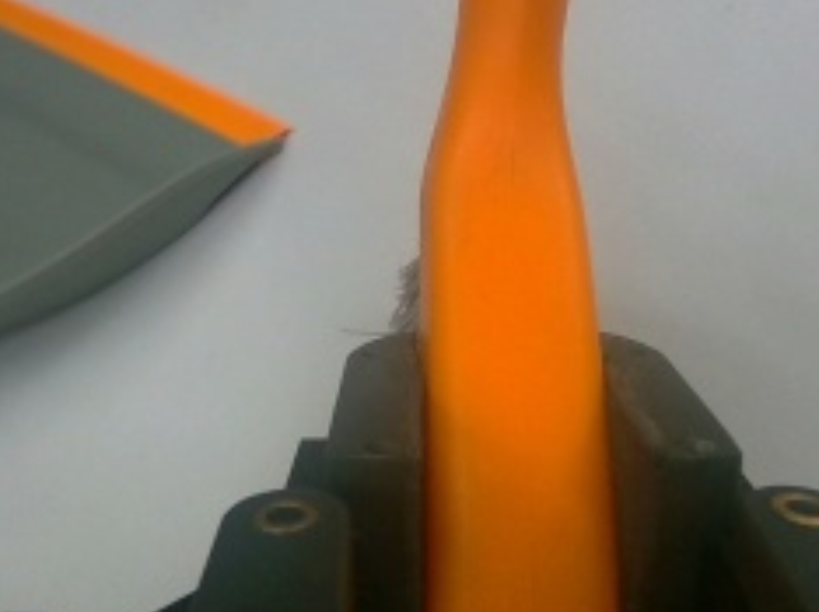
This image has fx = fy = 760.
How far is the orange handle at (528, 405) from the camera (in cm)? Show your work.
Real size ≈ 2.0 cm
Opposite edges: (428, 405), (603, 405)
Size in the image = 603 − 428 = 175 px
Distance from the camera = focal length × real size ÷ size in the image = 760 × 2.0 ÷ 175 = 8.7 cm
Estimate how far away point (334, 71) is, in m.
0.24
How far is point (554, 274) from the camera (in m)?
0.09
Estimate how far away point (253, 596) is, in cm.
6.3
